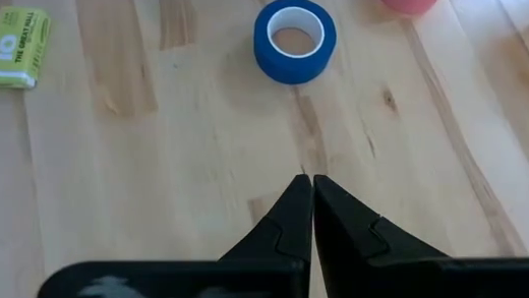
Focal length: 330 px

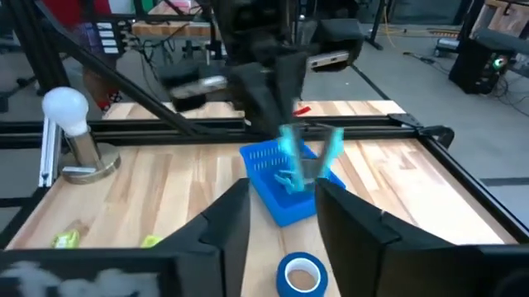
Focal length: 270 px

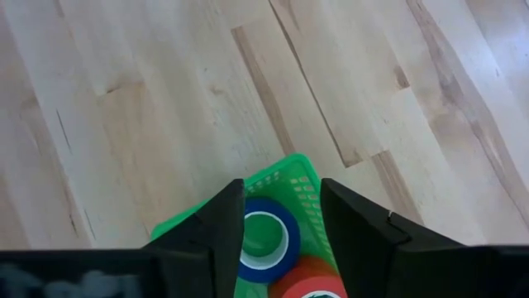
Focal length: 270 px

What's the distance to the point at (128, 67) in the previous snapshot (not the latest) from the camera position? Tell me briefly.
Maybe 1594 mm.
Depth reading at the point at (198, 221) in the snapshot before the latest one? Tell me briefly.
That's 70 mm.
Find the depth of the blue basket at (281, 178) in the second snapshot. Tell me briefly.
The camera is 457 mm from the blue basket at (281, 178) in the second snapshot.
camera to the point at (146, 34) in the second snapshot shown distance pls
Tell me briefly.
The point at (146, 34) in the second snapshot shown sits about 1404 mm away.
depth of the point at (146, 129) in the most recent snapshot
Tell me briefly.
That's 230 mm.
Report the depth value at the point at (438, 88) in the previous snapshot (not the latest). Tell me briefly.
2939 mm from the camera.
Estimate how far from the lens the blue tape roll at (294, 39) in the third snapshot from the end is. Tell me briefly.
About 263 mm from the camera.
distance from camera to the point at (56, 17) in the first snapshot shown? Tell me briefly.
Roughly 258 mm.
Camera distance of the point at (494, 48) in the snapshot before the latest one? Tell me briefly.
Maybe 2659 mm.
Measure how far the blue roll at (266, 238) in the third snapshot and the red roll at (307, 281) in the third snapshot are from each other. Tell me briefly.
They're about 50 mm apart.
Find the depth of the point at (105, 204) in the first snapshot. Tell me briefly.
227 mm or so.
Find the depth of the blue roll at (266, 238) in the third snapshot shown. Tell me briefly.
It's about 222 mm away.
